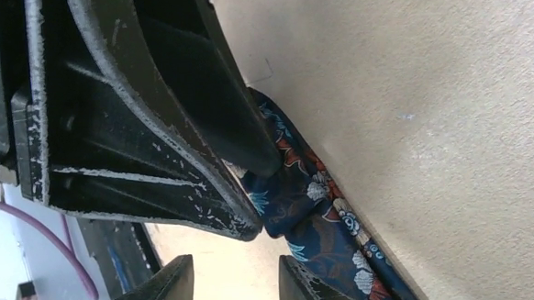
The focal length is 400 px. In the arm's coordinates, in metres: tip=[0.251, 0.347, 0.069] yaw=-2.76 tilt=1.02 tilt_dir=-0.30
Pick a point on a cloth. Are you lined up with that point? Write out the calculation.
Cloth: pixel (298, 199)
Where the gripper would land if it went straight down: (317, 234)
Offset right in the image ≈ -0.011 m
Offset up in the image ≈ 0.014 m
Image right, in the arm's axes = (cos(yaw), sin(yaw)) = (cos(-2.76), sin(-2.76)) = (-0.928, -0.372)
Image up, in the arm's axes = (-sin(yaw), cos(yaw)) = (0.372, -0.928)
Move = offset right × image right + offset up × image up = -0.011 × (-0.928, -0.372) + 0.014 × (0.372, -0.928) = (0.015, -0.009) m
Target = tip + move = (0.251, 0.347) + (0.015, -0.009) = (0.266, 0.338) m
Distance to move = √(0.015² + (-0.009)²) = 0.017 m
Lined up (within 0.02 m)? 0.017 < 0.02, so yes
